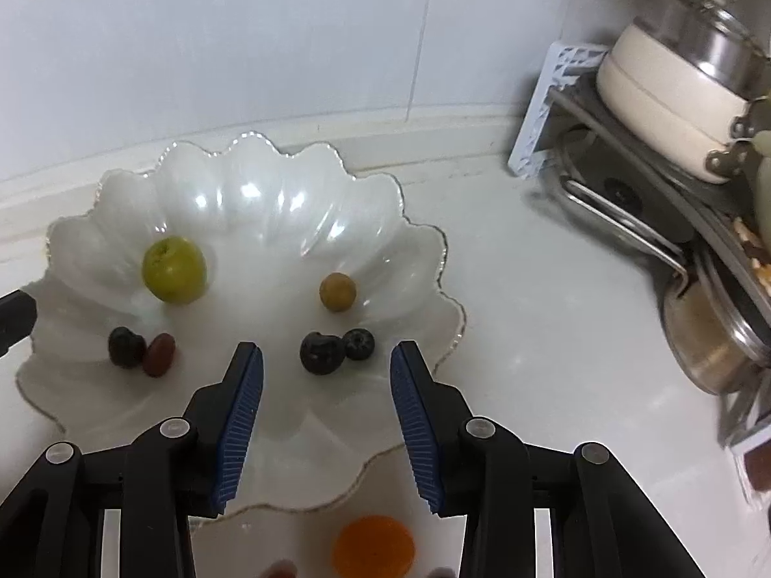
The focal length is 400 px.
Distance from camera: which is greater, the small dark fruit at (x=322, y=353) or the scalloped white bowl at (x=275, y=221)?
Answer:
the scalloped white bowl
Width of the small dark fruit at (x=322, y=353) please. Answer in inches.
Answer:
approx. 1.1 inches
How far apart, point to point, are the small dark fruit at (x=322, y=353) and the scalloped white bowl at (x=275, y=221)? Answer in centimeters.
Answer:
approx. 12.9 centimeters
